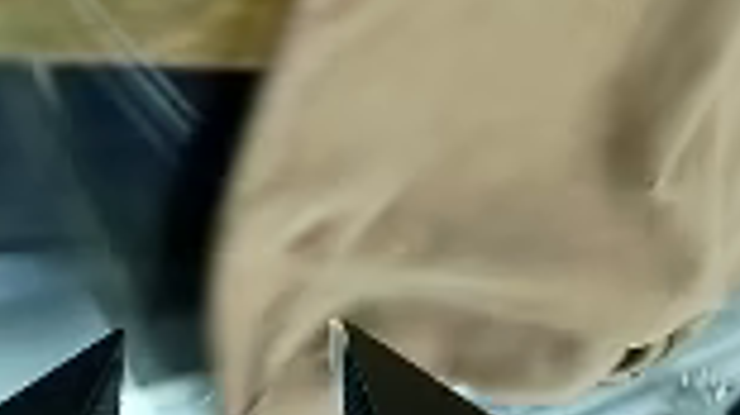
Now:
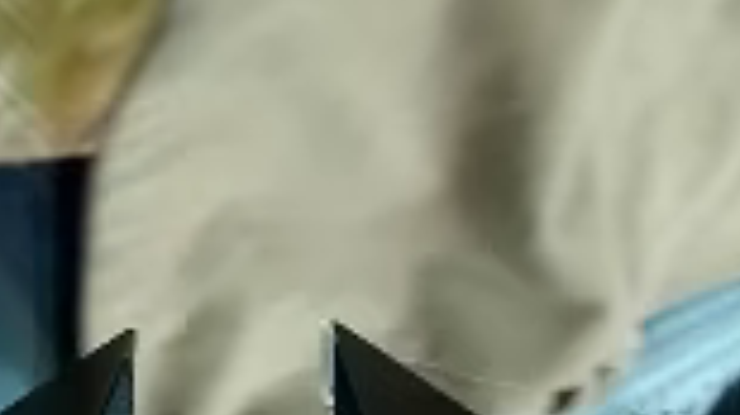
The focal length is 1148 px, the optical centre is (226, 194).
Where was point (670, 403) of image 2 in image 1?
[717, 376]
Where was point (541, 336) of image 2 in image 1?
[632, 289]
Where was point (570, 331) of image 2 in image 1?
[660, 287]
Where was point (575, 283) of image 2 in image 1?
[671, 242]
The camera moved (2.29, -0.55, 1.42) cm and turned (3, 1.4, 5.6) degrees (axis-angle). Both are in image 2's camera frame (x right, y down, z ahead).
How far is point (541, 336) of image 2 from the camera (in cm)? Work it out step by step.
Same point in image 1: (632, 289)
Lens distortion: small
Corrected for the turn = (632, 289) rotated by (-3, -1.4, -5.6) degrees = (613, 310)
Parallax in x = 613 − 541 = 72 px
Pixels from centre = 613 − 226 = 387 px
Depth = (focal length × move right − pixels from centre × move ahead) ÷ parallax = (1148 × 2.29 − 387 × 1.42) ÷ 72 = (2628.92 − 549.54) ÷ 72 = 2079.38 ÷ 72 = 28.9 cm
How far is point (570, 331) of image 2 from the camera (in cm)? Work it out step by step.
Same point in image 1: (660, 287)
Lens distortion: small
Corrected for the turn = (660, 287) rotated by (-3, -1.4, -5.6) degrees = (640, 305)
Parallax in x = 640 − 570 = 70 px
Pixels from centre = 640 − 226 = 414 px
Depth = (focal length × move right − pixels from centre × move ahead) ÷ parallax = (1148 × 2.29 − 414 × 1.42) ÷ 70 = (2628.92 − 587.88) ÷ 70 = 2041.04 ÷ 70 = 29.2 cm
